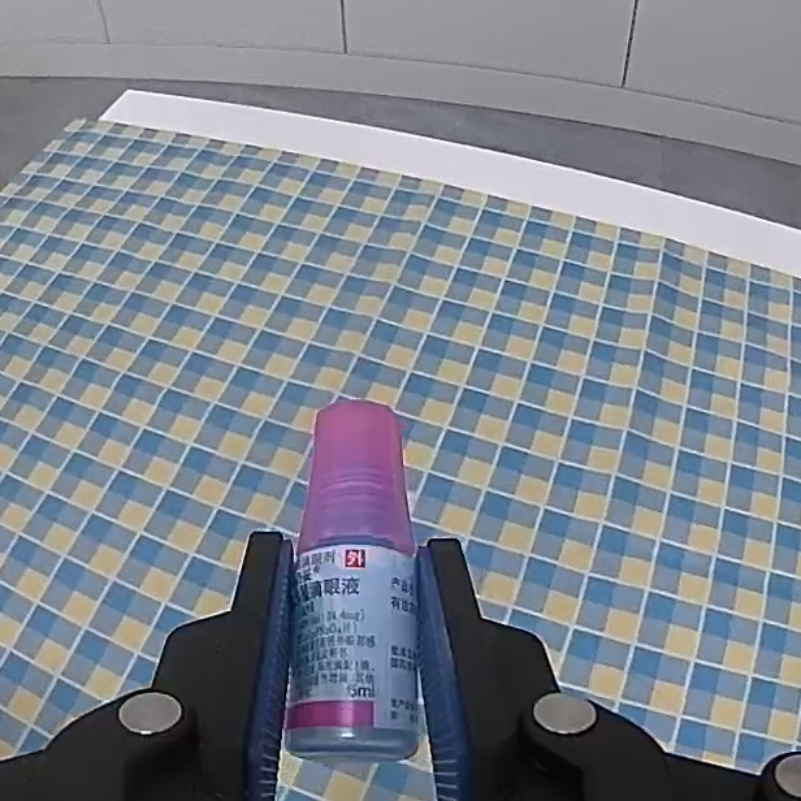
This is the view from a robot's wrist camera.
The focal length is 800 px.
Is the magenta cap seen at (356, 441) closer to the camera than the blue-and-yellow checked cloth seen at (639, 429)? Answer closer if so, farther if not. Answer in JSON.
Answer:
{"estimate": "closer"}
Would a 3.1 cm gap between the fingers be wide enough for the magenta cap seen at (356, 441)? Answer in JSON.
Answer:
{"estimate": true}
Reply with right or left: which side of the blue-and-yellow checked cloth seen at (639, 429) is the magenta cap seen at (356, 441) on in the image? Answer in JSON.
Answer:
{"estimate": "left"}
